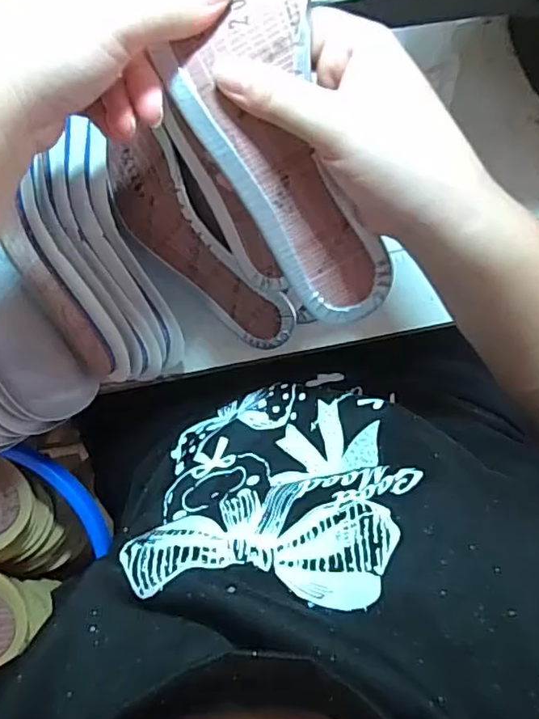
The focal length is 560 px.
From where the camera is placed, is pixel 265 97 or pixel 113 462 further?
pixel 113 462

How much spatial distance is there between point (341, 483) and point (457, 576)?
8.0 cm

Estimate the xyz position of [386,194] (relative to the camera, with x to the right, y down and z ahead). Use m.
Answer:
(0.050, -0.071, 0.242)

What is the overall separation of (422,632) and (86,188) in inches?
13.65

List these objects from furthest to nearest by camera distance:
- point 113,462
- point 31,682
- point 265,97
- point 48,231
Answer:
1. point 113,462
2. point 48,231
3. point 265,97
4. point 31,682

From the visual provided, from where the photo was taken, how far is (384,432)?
304 mm

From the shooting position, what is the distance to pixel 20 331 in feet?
1.400

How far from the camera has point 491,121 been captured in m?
0.425

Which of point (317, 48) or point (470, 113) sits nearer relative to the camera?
point (317, 48)

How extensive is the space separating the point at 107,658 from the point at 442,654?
0.422 ft

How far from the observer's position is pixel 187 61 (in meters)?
0.251

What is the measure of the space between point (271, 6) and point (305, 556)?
0.242 metres

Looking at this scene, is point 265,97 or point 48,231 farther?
point 48,231

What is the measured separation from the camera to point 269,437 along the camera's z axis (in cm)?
36.4

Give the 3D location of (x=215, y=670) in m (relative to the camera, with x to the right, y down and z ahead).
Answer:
(-0.019, 0.107, 0.193)

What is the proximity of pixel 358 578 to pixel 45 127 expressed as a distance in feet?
0.736

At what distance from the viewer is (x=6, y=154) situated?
0.719 ft

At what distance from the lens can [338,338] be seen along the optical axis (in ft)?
1.460

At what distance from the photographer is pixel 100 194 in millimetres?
400

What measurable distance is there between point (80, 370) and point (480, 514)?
33.9 centimetres

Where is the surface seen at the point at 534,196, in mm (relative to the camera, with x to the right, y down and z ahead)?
(201, -124, 433)

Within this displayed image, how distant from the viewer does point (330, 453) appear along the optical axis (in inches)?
13.16

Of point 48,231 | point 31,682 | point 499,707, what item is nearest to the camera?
point 499,707
